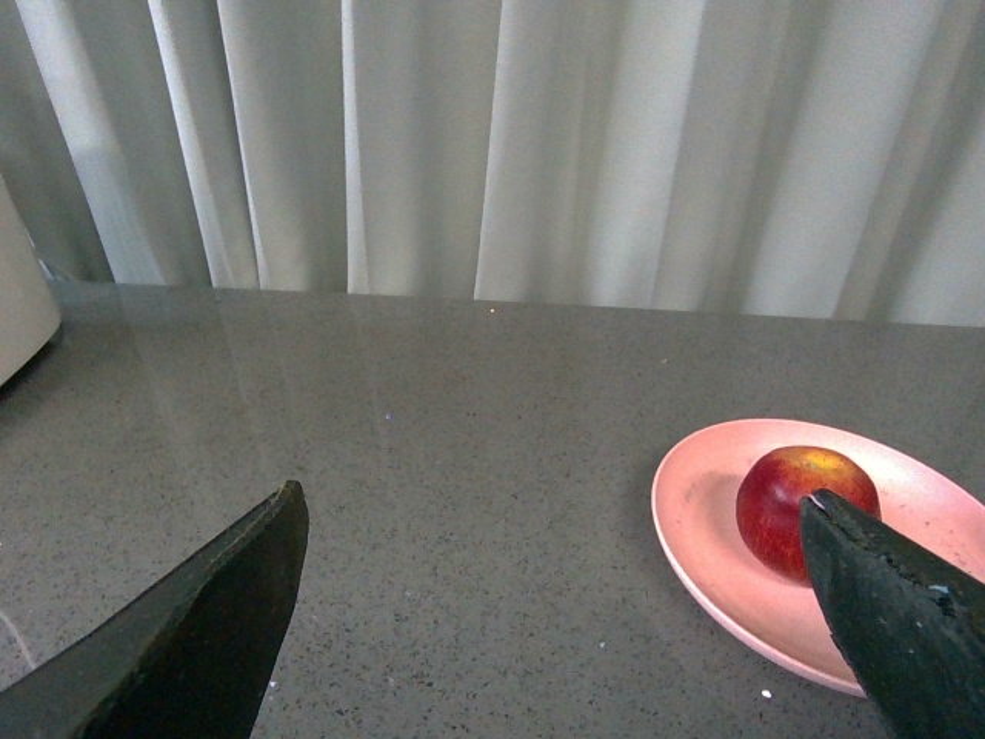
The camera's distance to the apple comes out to 363 millimetres.
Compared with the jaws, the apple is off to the right.
